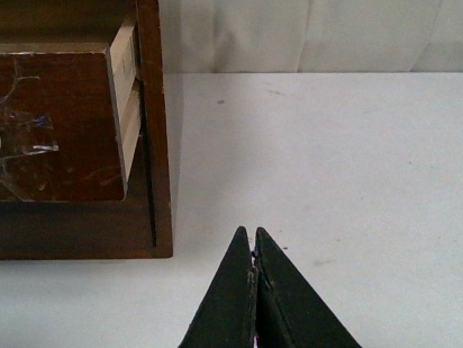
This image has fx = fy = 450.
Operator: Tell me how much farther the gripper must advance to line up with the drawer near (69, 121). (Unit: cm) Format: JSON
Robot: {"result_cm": 10.0}
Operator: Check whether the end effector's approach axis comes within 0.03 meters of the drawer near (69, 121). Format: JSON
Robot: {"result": false}
